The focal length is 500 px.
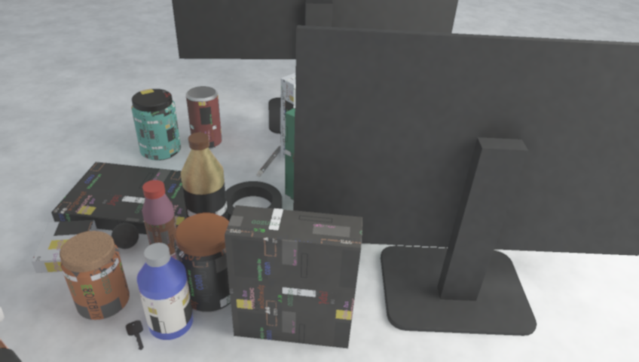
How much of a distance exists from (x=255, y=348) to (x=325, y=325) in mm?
104

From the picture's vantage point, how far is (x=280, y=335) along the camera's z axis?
0.680m

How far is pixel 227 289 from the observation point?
2.325ft

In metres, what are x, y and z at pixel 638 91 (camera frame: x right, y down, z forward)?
(0.369, -0.103, 0.572)

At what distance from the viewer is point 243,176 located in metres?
0.999

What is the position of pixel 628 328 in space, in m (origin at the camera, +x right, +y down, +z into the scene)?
(0.457, 0.218, 0.733)

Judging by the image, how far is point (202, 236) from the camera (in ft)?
2.188

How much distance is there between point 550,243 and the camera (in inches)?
28.11

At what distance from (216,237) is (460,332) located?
0.371 meters

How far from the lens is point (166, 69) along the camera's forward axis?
1.398 metres

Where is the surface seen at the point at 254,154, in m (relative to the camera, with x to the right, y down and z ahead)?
(-0.140, -0.056, 1.063)

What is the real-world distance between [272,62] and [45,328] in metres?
0.989

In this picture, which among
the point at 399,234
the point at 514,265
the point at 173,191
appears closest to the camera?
the point at 399,234

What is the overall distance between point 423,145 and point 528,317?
12.66 inches

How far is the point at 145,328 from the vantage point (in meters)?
0.696

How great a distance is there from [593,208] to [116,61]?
4.180 feet

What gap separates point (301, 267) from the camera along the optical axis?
0.598 metres

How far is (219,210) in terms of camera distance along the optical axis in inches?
31.01

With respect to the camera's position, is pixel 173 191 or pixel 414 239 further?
pixel 173 191

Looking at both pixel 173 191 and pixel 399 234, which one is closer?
pixel 399 234

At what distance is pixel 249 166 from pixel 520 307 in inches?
22.62

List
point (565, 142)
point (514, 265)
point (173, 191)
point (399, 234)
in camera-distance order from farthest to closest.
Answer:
point (173, 191), point (514, 265), point (399, 234), point (565, 142)
